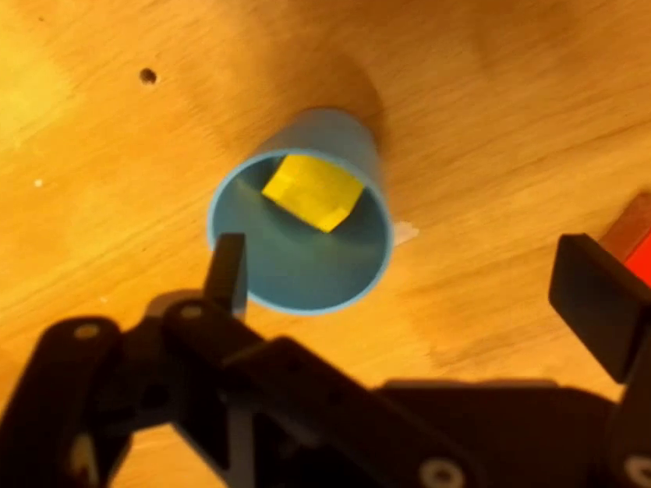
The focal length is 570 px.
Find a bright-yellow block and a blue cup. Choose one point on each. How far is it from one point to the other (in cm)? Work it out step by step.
Bright-yellow block: pixel (315, 192), depth ≈ 25.2 cm
Blue cup: pixel (308, 274), depth ≈ 24.6 cm
Difference across the image ≈ 3.5 cm
Depth difference = 25.2 - 24.6 = 0.6 cm
Total distance = √(difference across the image² + depth difference²) = √(3.5² + 0.6²) = 3.6 cm
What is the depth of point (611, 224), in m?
0.294
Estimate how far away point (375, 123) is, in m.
0.288
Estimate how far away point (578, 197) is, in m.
0.290
